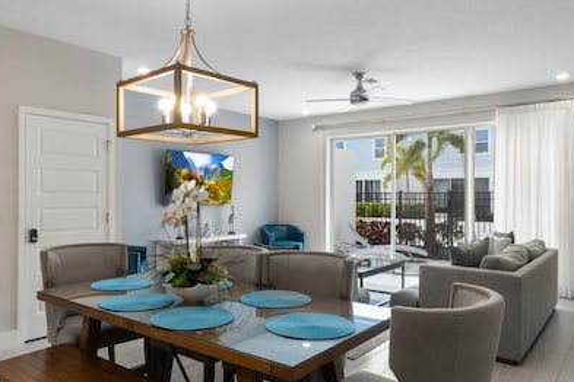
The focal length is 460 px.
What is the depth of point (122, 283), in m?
2.62
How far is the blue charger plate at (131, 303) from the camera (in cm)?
222.3
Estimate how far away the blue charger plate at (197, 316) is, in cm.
193.5
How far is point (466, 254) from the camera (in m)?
3.93
